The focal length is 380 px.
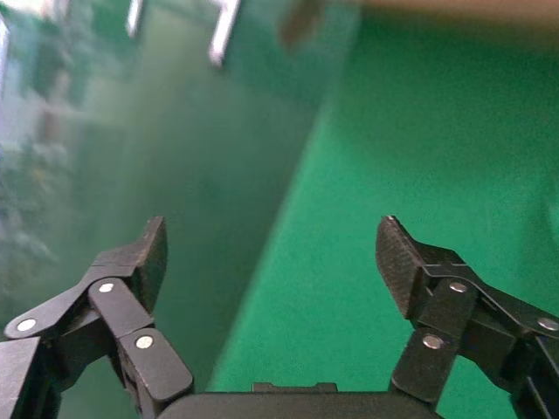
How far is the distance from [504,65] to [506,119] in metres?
0.030

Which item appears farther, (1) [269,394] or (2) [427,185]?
(2) [427,185]

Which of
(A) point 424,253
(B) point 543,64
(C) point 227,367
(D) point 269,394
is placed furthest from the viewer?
(C) point 227,367

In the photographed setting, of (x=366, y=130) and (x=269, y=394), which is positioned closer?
(x=269, y=394)

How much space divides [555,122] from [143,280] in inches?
8.64

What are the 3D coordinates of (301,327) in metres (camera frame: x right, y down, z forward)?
(0.018, 0.098, 0.314)

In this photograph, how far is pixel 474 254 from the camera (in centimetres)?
23.3

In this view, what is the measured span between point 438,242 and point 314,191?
0.101 metres

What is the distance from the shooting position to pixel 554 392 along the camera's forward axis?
88 mm

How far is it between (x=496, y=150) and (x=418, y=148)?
0.146 ft

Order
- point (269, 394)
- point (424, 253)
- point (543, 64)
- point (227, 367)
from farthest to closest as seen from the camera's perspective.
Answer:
1. point (227, 367)
2. point (543, 64)
3. point (424, 253)
4. point (269, 394)

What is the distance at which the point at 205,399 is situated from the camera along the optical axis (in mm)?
70

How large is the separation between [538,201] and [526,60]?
7.8cm

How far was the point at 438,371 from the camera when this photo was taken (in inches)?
3.20

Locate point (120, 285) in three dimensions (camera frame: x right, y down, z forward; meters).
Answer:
(-0.048, 0.023, 0.109)

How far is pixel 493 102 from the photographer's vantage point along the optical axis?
0.229 m

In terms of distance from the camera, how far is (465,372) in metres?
0.234

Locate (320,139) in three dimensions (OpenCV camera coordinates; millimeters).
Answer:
(32, -56, 306)

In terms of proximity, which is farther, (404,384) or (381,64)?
(381,64)

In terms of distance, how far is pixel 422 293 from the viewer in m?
0.132

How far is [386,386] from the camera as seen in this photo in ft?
0.873

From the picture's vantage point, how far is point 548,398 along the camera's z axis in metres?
0.090
